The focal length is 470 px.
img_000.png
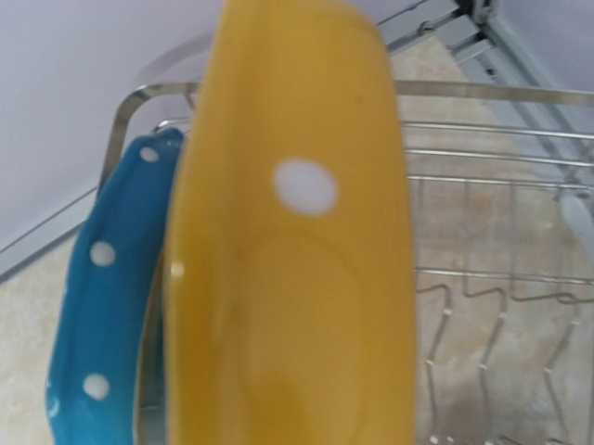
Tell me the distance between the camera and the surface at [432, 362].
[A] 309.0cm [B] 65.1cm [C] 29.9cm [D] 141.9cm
[C]

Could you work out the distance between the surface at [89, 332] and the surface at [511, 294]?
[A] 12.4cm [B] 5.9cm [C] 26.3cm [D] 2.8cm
[C]

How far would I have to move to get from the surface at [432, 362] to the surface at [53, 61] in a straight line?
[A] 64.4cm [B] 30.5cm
[B]

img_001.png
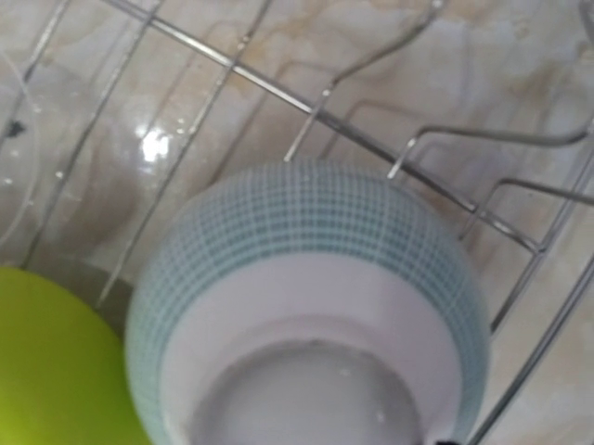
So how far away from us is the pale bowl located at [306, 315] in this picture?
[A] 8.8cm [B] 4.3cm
[A]

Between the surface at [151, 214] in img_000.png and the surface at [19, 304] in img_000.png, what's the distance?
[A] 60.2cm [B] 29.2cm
[B]

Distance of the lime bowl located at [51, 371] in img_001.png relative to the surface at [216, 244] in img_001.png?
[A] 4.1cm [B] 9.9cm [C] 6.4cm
[C]

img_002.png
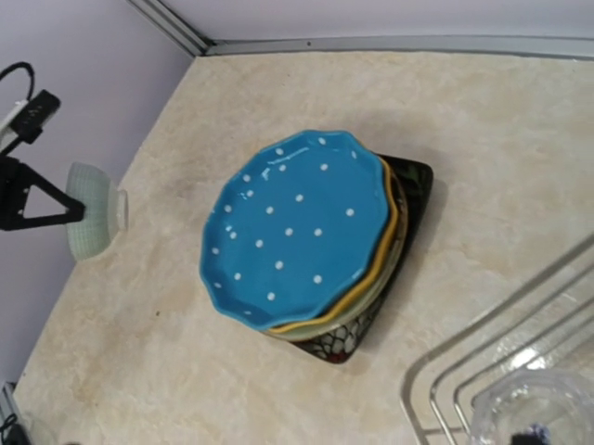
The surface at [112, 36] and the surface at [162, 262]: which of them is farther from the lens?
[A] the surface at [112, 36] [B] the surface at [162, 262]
[A]

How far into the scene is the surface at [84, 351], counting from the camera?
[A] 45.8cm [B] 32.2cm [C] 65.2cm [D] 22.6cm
[C]

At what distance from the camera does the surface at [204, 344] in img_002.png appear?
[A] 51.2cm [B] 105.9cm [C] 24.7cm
[A]

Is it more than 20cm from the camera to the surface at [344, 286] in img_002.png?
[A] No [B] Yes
[B]

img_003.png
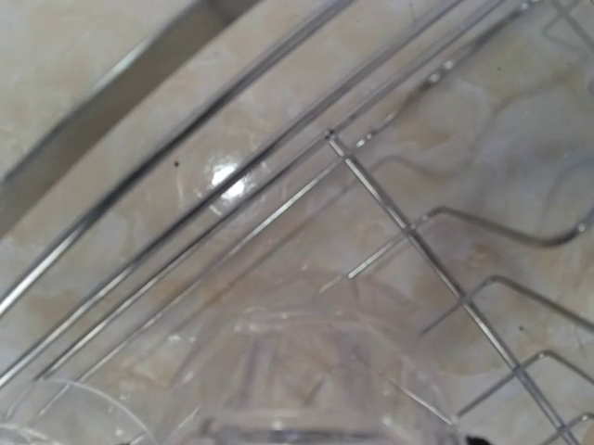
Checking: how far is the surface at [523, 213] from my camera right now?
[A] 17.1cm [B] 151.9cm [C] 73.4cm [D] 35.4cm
[A]

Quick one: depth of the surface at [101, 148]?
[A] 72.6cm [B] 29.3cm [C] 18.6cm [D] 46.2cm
[C]

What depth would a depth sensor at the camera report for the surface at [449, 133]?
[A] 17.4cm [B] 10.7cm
[A]

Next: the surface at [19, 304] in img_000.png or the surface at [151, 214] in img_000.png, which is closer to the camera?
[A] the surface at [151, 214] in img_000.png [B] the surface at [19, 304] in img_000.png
[A]

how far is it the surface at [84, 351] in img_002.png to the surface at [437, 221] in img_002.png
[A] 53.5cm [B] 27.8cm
[A]

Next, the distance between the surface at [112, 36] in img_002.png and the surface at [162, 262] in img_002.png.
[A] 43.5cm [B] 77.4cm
[A]

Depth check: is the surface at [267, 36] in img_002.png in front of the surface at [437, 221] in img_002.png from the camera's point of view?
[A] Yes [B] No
[B]

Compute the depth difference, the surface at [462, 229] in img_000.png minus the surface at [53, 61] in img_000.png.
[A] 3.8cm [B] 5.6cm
[B]

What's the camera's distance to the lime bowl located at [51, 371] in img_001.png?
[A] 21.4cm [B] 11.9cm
[B]

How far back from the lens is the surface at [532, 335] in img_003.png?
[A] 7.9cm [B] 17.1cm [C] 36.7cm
[B]

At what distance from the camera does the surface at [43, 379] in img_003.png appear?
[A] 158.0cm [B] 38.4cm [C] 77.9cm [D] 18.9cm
[D]

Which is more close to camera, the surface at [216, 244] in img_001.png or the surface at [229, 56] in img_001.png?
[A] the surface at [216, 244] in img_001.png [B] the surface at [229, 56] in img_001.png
[A]

